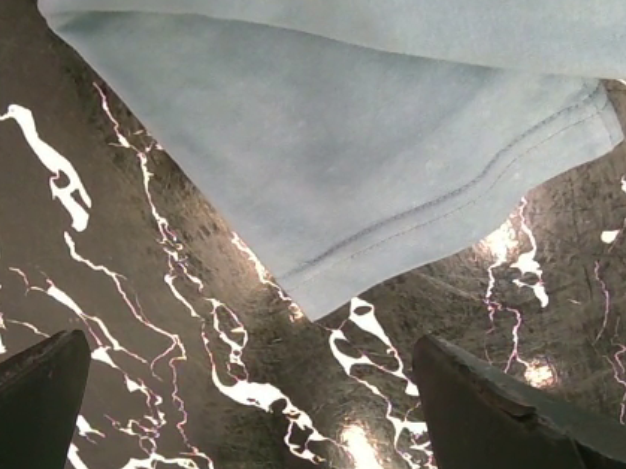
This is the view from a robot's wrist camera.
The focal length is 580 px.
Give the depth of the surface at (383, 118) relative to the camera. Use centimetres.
roughly 20.6cm
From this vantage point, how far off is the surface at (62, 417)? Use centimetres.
roughly 12.3cm
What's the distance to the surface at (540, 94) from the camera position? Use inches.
roughly 7.9in
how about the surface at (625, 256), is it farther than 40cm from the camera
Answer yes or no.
no
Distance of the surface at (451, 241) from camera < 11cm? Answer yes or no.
no
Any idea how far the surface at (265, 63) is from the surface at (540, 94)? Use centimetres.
roughly 9.2cm
